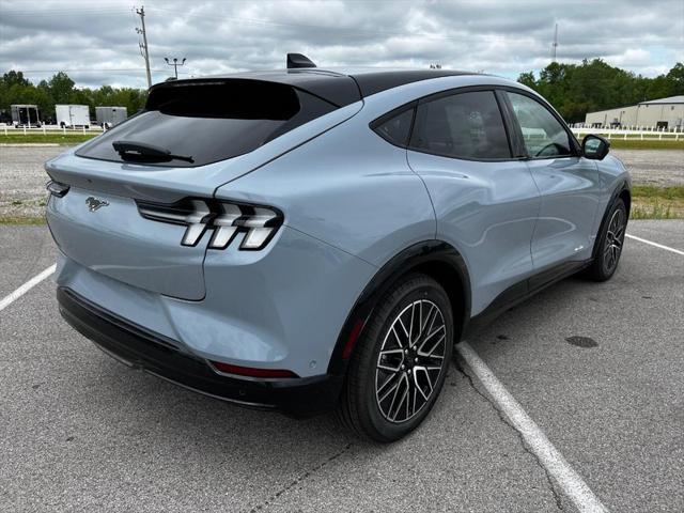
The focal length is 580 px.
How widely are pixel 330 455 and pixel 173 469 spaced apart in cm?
69

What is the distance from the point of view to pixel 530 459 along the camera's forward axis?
260cm

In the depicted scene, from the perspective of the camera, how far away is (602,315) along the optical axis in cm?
442

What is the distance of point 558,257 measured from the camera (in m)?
3.99

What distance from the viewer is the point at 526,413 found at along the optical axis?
299cm

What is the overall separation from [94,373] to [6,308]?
1.50m

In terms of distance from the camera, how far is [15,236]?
6742mm

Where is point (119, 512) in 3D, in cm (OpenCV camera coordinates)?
(-87, 99, 225)

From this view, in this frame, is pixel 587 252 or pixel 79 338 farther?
pixel 587 252

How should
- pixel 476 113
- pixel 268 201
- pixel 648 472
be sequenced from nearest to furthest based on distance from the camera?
pixel 268 201
pixel 648 472
pixel 476 113

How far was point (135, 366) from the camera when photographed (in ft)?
8.12

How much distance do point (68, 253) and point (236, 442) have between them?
122cm

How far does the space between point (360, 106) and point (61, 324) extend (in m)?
2.80

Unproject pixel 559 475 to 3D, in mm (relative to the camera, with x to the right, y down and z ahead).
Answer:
(934, 939, 2492)

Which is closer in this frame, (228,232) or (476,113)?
(228,232)

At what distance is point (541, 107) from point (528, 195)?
3.06 ft

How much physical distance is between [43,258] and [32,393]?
306 centimetres

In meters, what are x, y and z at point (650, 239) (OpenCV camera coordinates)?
(3.78, -0.20, 7.11)

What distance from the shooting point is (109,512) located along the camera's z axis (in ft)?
7.39

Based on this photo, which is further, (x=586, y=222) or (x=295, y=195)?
(x=586, y=222)

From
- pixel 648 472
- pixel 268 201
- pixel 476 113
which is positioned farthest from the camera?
pixel 476 113

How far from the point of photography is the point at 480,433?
9.18 feet

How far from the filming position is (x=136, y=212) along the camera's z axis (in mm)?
2312
